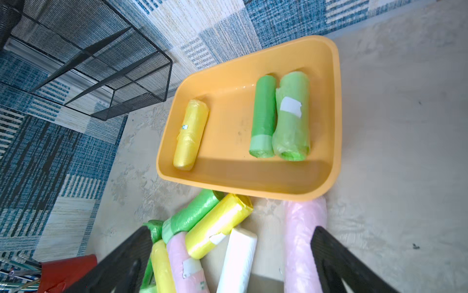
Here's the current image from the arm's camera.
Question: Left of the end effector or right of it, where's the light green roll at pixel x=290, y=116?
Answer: Right

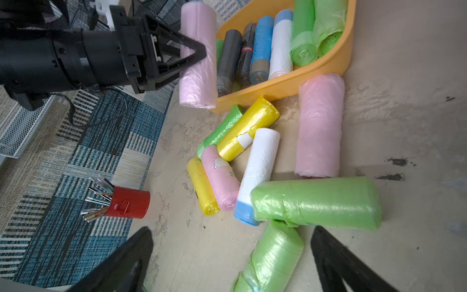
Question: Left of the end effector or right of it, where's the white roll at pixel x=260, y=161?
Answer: Right

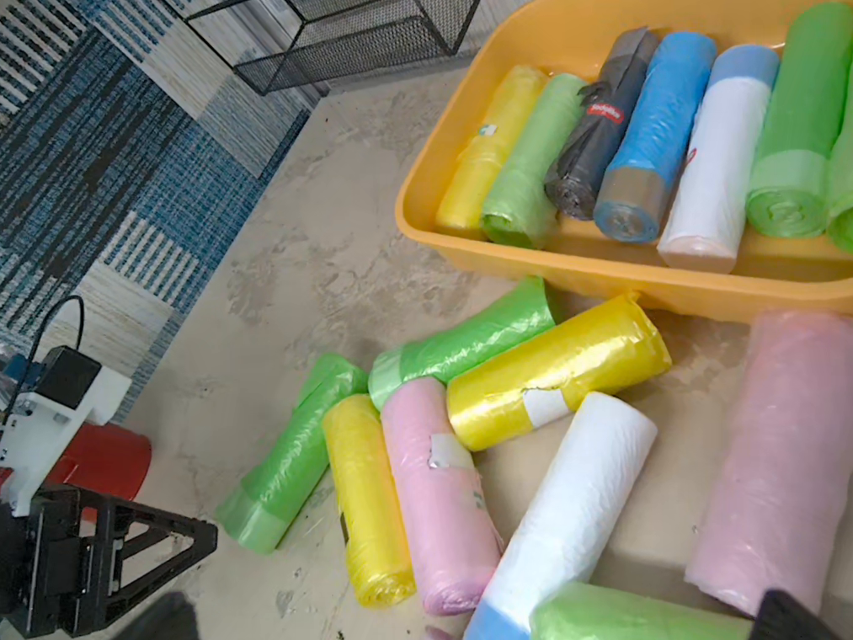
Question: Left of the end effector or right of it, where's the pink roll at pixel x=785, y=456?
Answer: Right

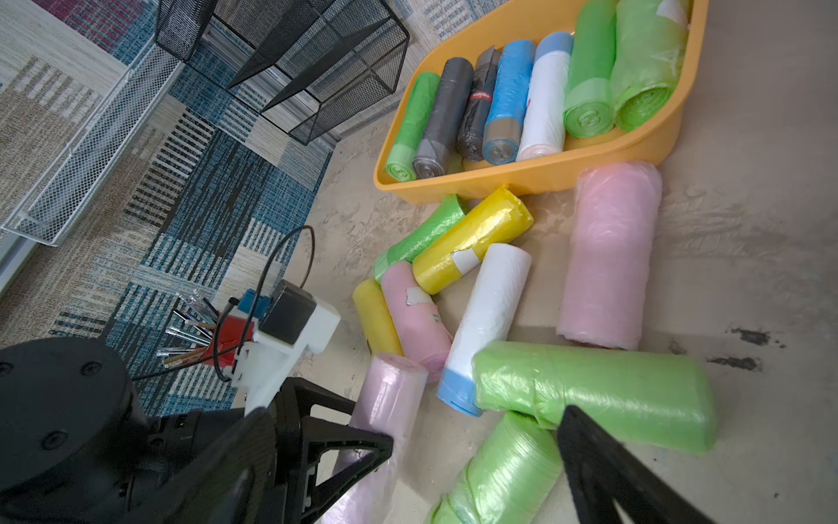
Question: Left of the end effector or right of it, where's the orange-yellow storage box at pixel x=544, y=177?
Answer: Right

